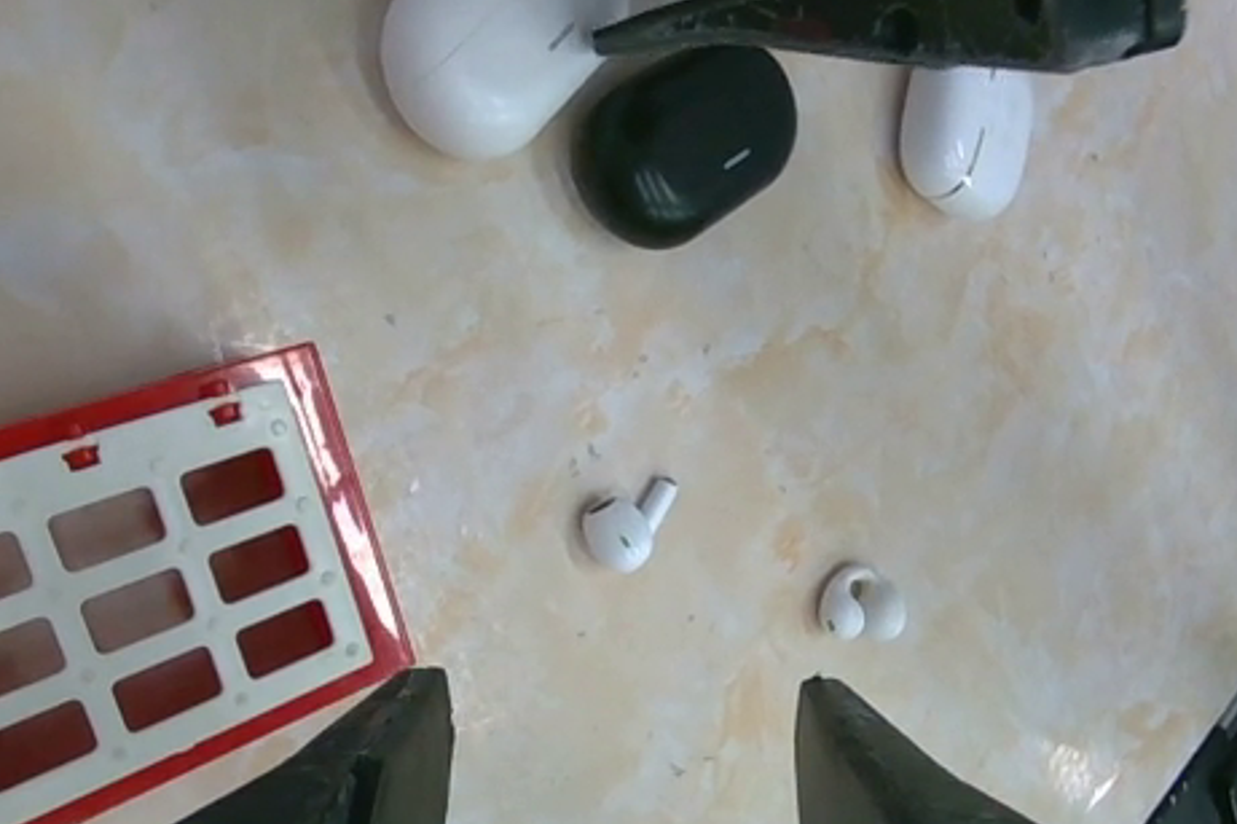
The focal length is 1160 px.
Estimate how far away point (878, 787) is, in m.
0.110
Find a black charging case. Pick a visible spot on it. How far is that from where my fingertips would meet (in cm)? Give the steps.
Where the fingertips would meet: pixel (614, 709), depth ≈ 14.9 cm
Black charging case: pixel (685, 135), depth ≈ 27.1 cm
Forward = object depth - fingertip depth = 27.1 - 14.9 = 12.2 cm
Right of the fingertips ≈ 1.7 cm
Down from the fingertips ≈ -11.8 cm
Straight-line distance = √(forward² + right² + down²) = √(12.2² + 1.7² + (-11.8)²) = 17.1 cm
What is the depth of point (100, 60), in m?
0.212
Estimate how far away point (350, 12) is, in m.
0.241
